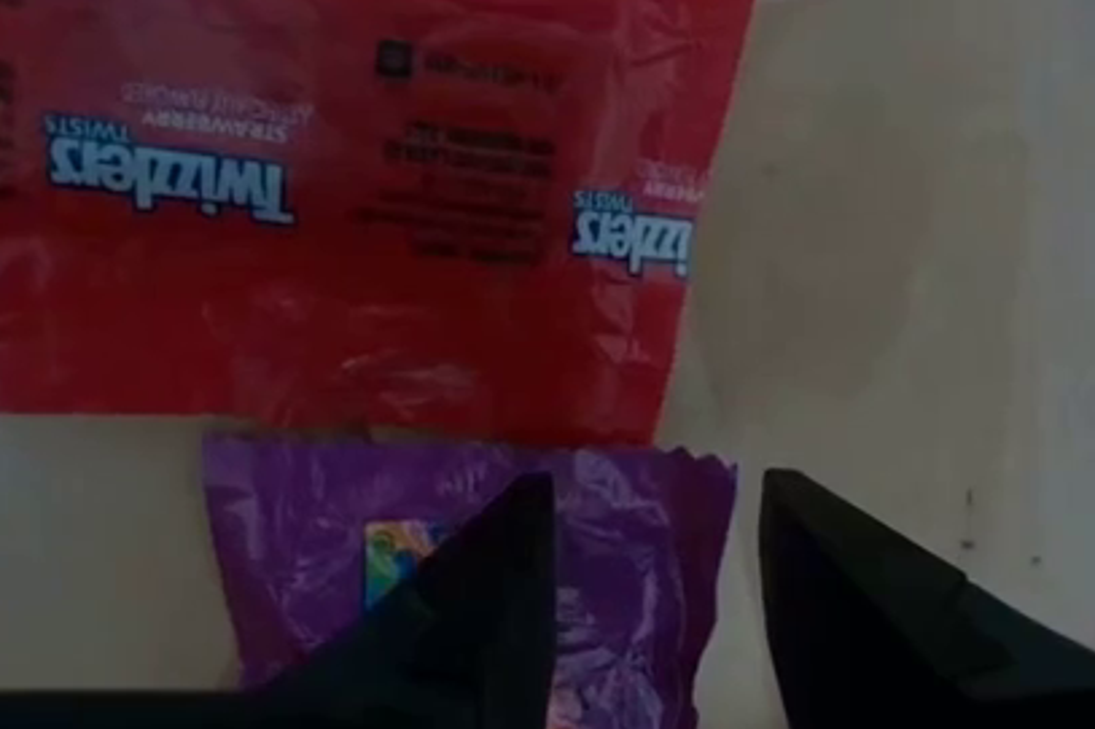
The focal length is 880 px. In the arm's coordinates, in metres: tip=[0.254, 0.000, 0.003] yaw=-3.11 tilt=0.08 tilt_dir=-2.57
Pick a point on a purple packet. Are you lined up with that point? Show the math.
Purple packet: pixel (612, 528)
Going straight down, the gripper lands at: (633, 486)
Error right in the image ≈ -0.002 m
Error up in the image ≈ -0.006 m
Image right, in the arm's axes = (cos(yaw), sin(yaw)) = (cos(-3.11), sin(-3.11)) = (-1.000, -0.032)
Image up, in the arm's axes = (-sin(yaw), cos(yaw)) = (0.032, -1.000)
Move = error right · image right + error up · image up = -0.002 · (-1.000, -0.032) + (-0.006) · (0.032, -1.000) = (0.002, 0.006) m
Goal = tip + move = (0.254, 0.000) + (0.002, 0.006) = (0.256, 0.006) m
Length of the move = √(0.002² + 0.006²) = 0.006 m
Lined up (within 0.02 m)? 0.006 < 0.02, so yes
